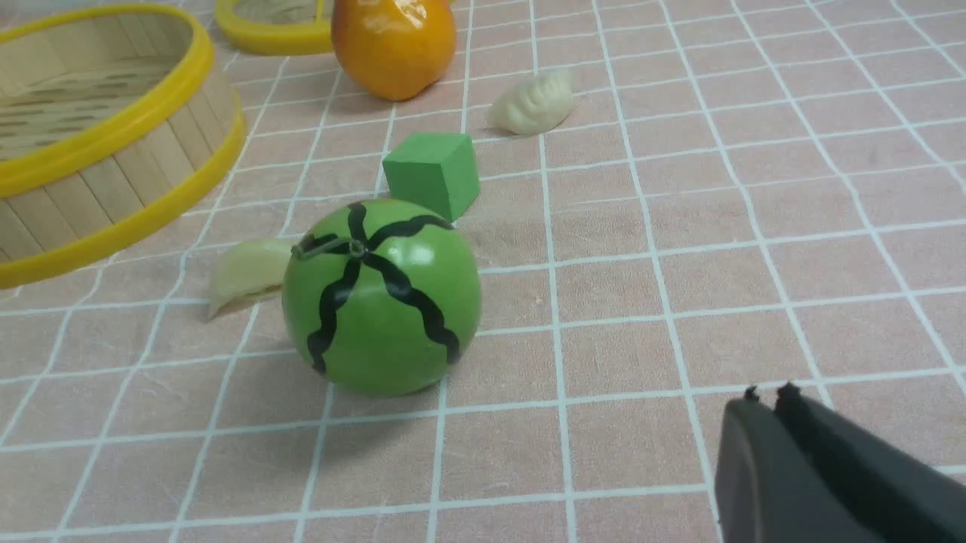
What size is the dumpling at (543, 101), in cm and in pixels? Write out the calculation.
Actual size ≈ 5.4 cm
Edge pixels: (491, 127), (572, 88)
Apparent size = √((572 − 491)² + (127 − 88)²) = 90 px
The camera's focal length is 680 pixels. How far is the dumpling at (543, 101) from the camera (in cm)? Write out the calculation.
Depth = focal length × actual size / apparent size = 680 × 5.4 / 90 = 40.8 cm
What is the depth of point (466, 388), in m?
0.281
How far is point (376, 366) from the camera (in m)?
0.242
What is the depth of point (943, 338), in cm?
26.4
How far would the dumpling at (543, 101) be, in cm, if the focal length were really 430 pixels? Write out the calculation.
Depth = focal length × actual size / apparent size = 430 × 5.4 / 90 = 25.8 cm
